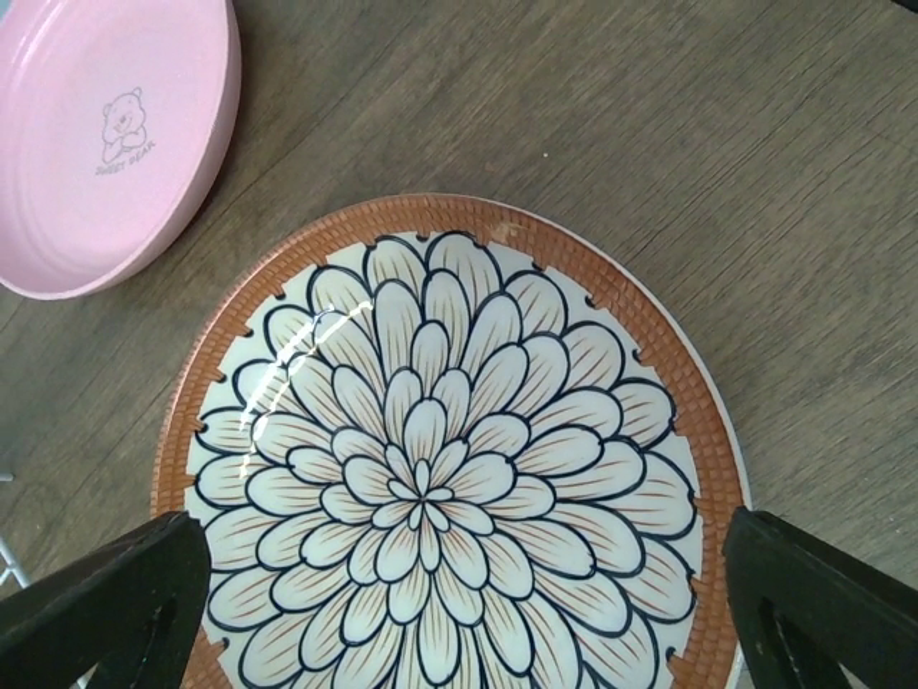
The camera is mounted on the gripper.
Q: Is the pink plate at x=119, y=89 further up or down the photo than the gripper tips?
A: up
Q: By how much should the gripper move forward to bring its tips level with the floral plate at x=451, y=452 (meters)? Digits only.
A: 0.093
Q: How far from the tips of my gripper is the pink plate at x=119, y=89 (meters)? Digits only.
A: 0.329
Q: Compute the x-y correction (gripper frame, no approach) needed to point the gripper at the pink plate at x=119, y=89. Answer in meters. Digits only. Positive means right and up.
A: -0.189, 0.069
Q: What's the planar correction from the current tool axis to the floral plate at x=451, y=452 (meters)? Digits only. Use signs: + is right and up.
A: -0.005, -0.048
